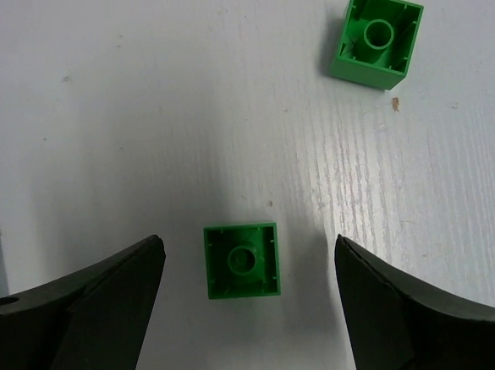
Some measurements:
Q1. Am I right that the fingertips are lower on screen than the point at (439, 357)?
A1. No.

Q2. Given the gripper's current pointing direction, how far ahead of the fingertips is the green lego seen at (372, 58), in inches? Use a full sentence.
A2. Ignoring sideways offset, the green lego seen at (372, 58) is ahead of the fingertips along the gripper's axis by 2.5 in.

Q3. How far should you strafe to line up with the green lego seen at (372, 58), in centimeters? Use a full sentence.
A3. I need to move sideways to line up with the green lego seen at (372, 58), and the move is 5.5 cm to the right.

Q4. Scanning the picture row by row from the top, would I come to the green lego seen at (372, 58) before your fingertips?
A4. Yes.

